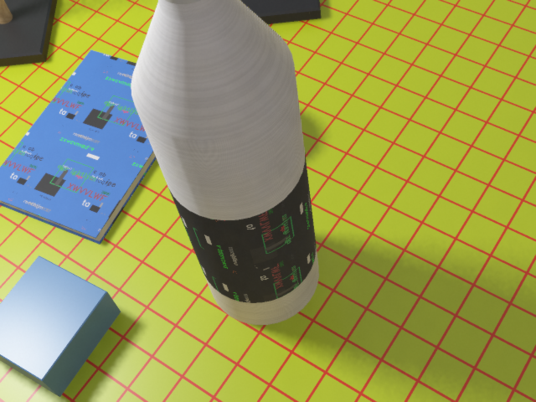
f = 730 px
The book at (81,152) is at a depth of 657 millimeters.
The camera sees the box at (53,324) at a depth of 538 millimeters.
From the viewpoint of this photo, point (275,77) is 369 millimeters away.
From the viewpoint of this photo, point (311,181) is 626 millimeters away.
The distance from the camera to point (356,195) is 613 millimeters.
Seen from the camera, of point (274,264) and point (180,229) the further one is point (180,229).
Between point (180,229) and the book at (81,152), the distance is 123 millimeters.
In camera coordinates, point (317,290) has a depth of 570 millimeters.
